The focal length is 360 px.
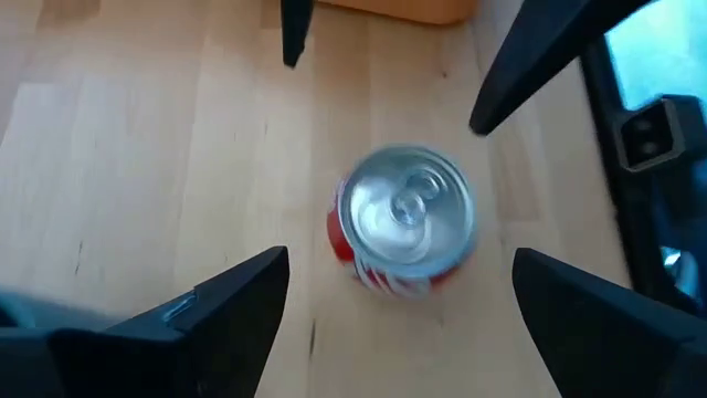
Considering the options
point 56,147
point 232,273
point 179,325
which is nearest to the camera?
point 179,325

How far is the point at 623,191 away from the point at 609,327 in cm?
25.6

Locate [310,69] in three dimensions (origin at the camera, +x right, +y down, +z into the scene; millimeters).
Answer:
(-38, -111, 298)

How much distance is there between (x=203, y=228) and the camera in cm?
25.6

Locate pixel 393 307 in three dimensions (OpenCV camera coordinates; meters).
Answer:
(0.025, 0.072, 0.244)

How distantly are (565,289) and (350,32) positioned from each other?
0.950 ft

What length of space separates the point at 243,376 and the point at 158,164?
0.237 metres

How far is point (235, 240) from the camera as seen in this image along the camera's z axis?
0.834ft

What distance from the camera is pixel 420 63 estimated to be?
30.3cm

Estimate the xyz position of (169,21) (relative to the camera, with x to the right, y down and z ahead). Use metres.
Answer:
(-0.162, -0.156, 0.307)

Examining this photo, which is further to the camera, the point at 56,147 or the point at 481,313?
the point at 56,147

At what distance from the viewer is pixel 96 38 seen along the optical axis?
29.9 centimetres

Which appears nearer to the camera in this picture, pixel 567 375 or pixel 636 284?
pixel 567 375

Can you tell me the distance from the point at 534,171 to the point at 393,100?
12.4cm

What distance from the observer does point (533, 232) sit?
26.3cm

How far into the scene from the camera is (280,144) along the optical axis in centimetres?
27.7

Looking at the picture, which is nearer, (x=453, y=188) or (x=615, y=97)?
(x=453, y=188)

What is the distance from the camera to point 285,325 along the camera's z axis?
23.9 centimetres

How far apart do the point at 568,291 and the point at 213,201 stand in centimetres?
23.9

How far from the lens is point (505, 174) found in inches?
10.89

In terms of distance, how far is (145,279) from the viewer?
0.244 metres

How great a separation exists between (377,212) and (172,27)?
0.924 feet

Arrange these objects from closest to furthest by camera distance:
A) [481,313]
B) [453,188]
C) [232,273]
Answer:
1. [232,273]
2. [453,188]
3. [481,313]
